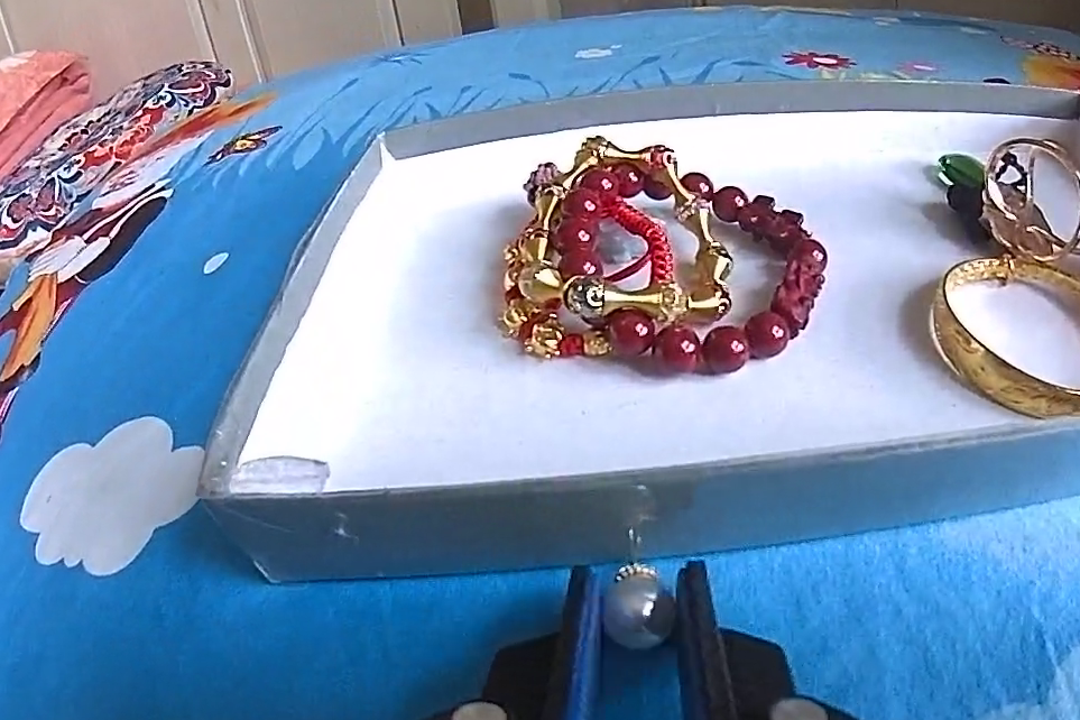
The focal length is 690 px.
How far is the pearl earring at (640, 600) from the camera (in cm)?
13.1
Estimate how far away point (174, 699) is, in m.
0.12
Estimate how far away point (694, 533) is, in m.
0.13
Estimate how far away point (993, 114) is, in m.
0.23
